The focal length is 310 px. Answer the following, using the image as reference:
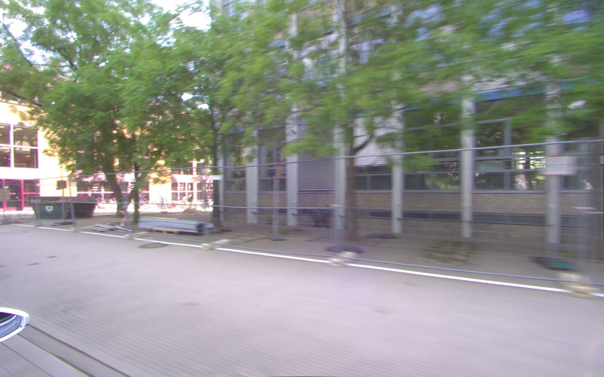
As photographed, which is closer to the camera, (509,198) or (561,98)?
(561,98)

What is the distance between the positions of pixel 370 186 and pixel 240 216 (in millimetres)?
8116

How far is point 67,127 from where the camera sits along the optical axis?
35.2ft

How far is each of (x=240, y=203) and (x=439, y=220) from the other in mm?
10973

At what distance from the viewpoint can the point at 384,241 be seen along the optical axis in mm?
8924

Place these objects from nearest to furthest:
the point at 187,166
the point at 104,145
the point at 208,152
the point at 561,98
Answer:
the point at 561,98 → the point at 187,166 → the point at 208,152 → the point at 104,145

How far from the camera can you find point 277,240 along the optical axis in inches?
340

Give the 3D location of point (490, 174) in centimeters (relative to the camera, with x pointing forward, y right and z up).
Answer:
(1195, 729, 73)

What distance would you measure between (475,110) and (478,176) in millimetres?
7358

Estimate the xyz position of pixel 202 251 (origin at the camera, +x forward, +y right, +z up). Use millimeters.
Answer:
(7455, -2419, -1328)

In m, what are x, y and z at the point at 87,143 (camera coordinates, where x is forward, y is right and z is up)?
(11.03, -7.66, 1.75)

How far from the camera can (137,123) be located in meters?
9.09

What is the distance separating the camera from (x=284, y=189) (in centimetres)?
1690

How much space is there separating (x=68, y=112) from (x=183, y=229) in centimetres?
622

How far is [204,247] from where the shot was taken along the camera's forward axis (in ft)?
24.9

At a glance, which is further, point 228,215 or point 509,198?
point 228,215

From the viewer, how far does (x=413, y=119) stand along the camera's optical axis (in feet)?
25.8

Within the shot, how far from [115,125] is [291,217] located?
878cm

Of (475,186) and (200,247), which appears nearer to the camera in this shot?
(200,247)

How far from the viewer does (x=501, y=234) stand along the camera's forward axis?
38.3 feet

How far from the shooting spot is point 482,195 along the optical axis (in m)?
12.0

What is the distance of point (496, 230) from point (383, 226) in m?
4.30

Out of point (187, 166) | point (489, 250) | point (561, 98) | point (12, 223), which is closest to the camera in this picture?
point (561, 98)
